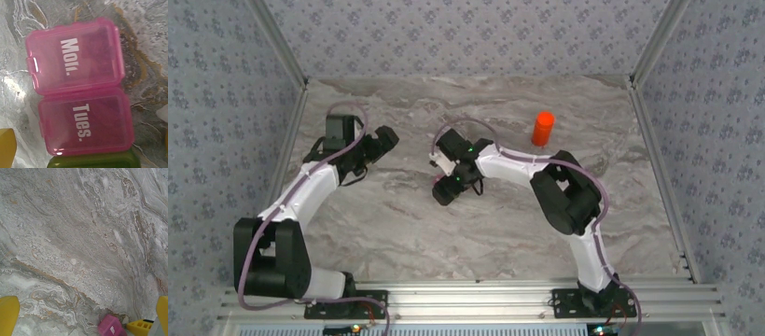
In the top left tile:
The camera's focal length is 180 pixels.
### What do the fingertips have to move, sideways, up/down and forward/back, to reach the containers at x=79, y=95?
About 5 mm left, 29 mm up and 6 mm back.

